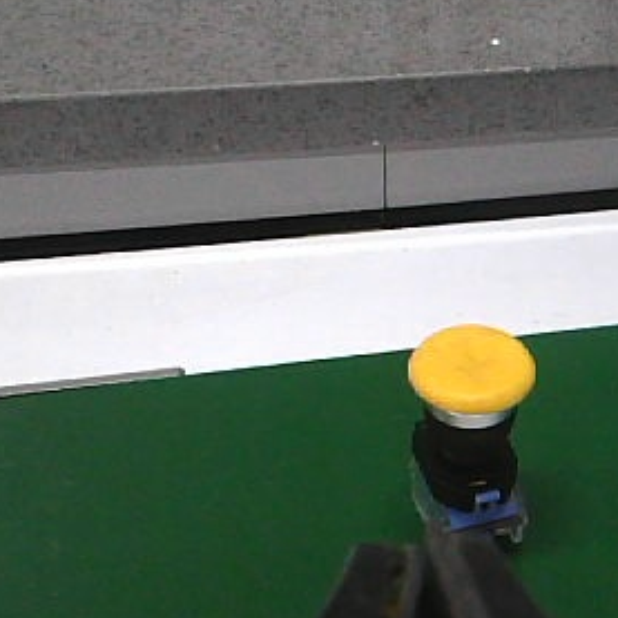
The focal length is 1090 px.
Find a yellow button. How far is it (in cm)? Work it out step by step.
Position in the image: (471, 367)
Opposite edges: (409, 369), (534, 369)
Size in pixels = 534 - 409 = 125 px
True size ≈ 3.7 cm
Depth = focal length × true size / size in pixels = 1090 × 3.7 / 125 = 32.3 cm
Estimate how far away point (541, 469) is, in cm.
39.3
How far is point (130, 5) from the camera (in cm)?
61.9
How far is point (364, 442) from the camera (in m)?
0.404
